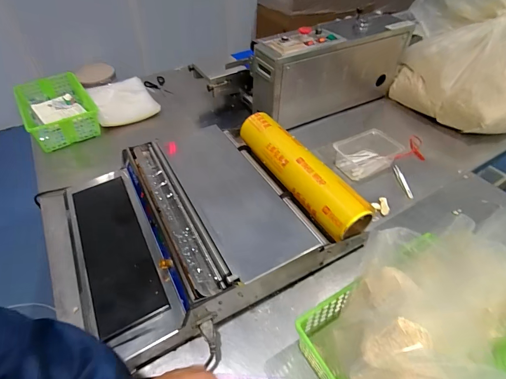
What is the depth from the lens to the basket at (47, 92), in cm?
105.7
